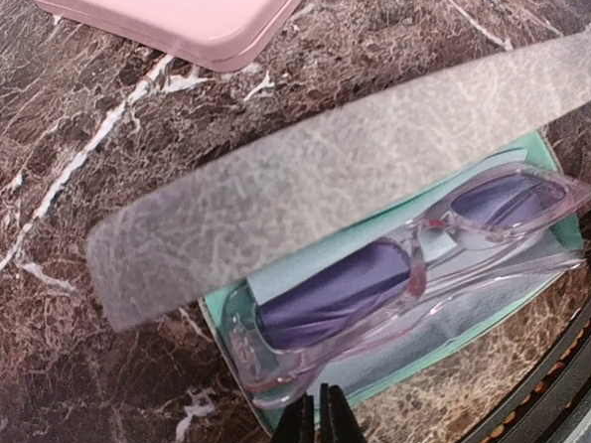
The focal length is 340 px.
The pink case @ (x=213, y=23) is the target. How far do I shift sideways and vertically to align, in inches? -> 1.6 inches left, 4.3 inches up
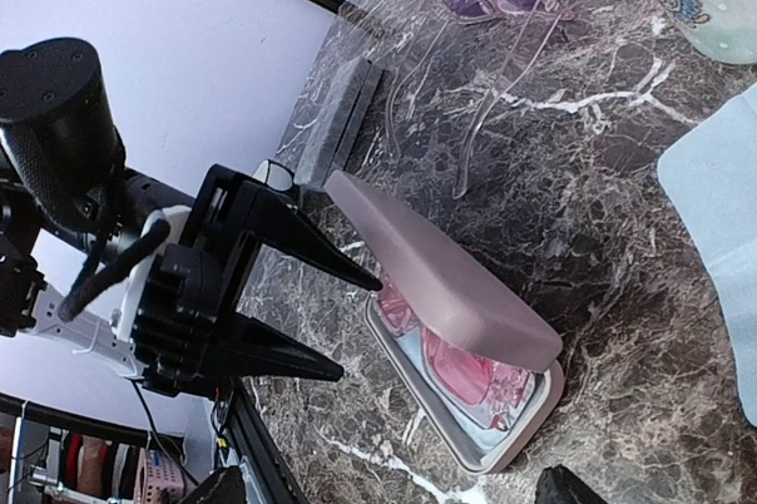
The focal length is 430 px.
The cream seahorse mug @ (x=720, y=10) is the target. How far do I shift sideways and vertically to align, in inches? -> 4.9 inches right, 5.2 inches up
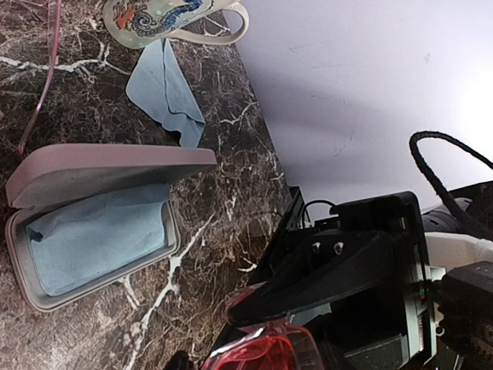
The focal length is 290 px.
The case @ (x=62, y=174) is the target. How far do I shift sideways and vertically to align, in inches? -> 3.8 inches left, 2.0 inches up
